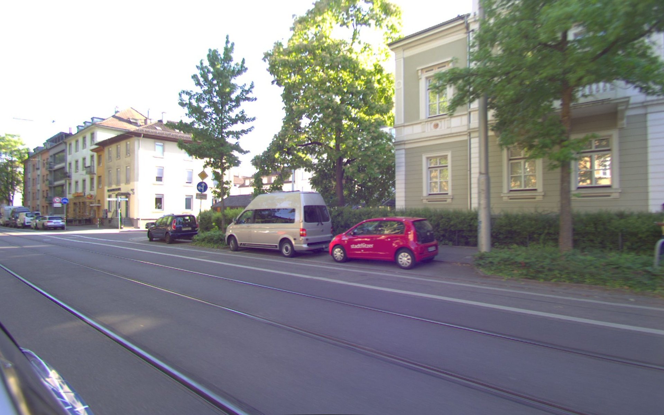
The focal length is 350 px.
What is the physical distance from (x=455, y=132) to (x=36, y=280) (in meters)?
15.3

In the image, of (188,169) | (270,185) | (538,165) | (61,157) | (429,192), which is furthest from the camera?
(61,157)

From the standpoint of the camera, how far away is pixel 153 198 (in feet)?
125

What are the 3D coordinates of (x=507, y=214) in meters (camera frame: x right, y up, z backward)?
(6.63, -0.31, -12.69)

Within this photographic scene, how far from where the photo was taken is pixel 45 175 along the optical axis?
65.0m

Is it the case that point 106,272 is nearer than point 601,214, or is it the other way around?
point 106,272

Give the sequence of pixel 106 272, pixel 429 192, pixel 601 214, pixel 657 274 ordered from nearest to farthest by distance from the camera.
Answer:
pixel 657 274 < pixel 106 272 < pixel 601 214 < pixel 429 192

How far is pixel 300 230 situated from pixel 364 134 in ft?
20.6

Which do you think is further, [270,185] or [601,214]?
[270,185]

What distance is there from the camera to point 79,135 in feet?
168

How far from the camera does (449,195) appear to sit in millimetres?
15661

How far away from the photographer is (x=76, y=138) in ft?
172

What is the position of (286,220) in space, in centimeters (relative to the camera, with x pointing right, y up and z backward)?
(-150, -50, -1290)

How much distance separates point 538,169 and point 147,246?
18.1 metres

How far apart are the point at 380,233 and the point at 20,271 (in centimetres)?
986

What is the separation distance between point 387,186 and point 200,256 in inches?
507

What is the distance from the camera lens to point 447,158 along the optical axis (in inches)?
637

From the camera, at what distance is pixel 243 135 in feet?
58.8

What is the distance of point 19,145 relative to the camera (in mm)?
75760

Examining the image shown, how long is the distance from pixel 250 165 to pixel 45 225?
1157 inches

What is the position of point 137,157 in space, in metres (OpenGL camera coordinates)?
(-20.23, 5.13, -36.96)

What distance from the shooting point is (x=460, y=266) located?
9987 mm

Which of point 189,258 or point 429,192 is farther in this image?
point 429,192
